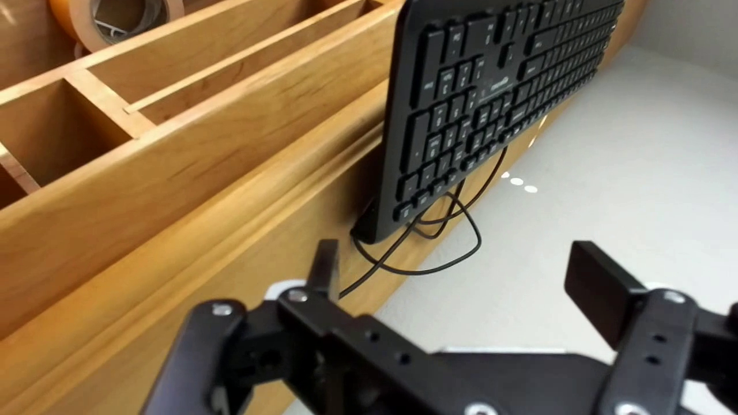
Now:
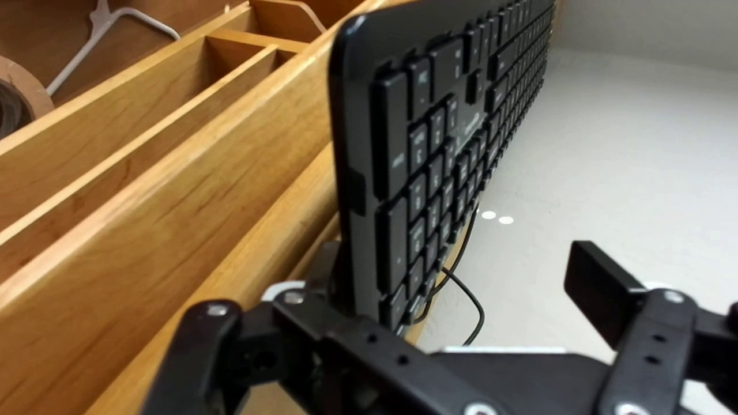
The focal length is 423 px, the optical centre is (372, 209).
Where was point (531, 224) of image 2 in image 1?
[551, 197]
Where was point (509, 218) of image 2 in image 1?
[534, 188]
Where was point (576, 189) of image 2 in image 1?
[603, 178]
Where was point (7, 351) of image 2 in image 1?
[192, 143]
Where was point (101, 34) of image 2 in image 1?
out of view
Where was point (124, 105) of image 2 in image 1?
[240, 20]
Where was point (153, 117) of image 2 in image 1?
[258, 34]
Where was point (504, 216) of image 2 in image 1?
[530, 185]
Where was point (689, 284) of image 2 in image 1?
[675, 277]
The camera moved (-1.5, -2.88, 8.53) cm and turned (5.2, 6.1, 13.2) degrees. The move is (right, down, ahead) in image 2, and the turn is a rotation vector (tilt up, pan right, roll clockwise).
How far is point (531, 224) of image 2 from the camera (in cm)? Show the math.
Same point in image 1: (551, 197)
Lens distortion: small
Without the rotation = (551, 197) rotated by (-5.2, -6.1, -13.2) degrees = (497, 201)
Disparity in x = 497 − 531 = -34 px
Pixels from centre = 497 − 372 = 125 px
Depth = (focal length × move right − pixels from centre × move ahead) / disparity = (423 × (-1.5) − 125 × 8.53) / (-34) = (-634.5 − 1066.25) / (-34) = -1700.75 / (-34) = 50.0 cm
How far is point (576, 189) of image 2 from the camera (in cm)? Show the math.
Same point in image 1: (603, 178)
Lens distortion: small
Without the rotation = (603, 178) rotated by (-5.2, -6.1, -13.2) degrees = (538, 173)
Disparity in x = 538 − 576 = -38 px
Pixels from centre = 538 − 372 = 166 px
Depth = (focal length × move right − pixels from centre × move ahead) / disparity = (423 × (-1.5) − 166 × 8.53) / (-38) = (-634.5 − 1415.98) / (-38) = -2050.48 / (-38) = 54.0 cm
